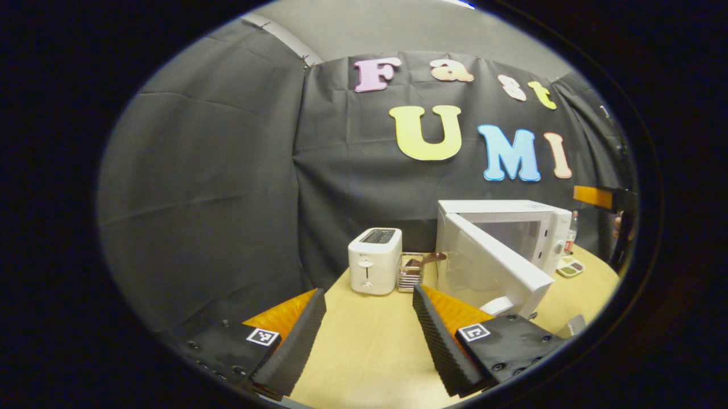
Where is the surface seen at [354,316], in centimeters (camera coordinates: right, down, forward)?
(-2.6, 31.5, 38.8)

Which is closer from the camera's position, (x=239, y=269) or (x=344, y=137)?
(x=239, y=269)

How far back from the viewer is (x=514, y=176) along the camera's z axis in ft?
2.192

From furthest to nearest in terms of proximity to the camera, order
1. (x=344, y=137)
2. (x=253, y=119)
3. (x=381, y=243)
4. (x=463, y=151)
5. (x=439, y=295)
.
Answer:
(x=344, y=137) > (x=463, y=151) > (x=253, y=119) > (x=381, y=243) > (x=439, y=295)

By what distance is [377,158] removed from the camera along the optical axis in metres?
0.791

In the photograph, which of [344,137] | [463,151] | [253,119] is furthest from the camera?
[344,137]

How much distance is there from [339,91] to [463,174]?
0.860 metres

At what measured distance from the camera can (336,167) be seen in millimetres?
829

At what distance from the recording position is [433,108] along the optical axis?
734 mm

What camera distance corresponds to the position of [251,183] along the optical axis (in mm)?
619

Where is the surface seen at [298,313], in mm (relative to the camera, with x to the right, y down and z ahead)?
(-45, 81, 97)

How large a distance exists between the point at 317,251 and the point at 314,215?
224mm

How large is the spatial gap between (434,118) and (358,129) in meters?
0.387

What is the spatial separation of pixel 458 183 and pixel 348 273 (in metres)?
0.642

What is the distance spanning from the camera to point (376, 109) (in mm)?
803

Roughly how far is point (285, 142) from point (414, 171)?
651mm

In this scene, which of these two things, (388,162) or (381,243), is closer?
(381,243)

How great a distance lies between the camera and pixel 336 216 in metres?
0.873

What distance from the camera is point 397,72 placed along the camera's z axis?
2.579ft

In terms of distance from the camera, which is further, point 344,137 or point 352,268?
point 344,137

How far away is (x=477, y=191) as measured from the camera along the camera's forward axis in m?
0.730

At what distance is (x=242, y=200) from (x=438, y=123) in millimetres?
941

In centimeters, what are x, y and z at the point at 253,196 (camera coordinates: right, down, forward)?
(-44.5, -5.2, 63.2)
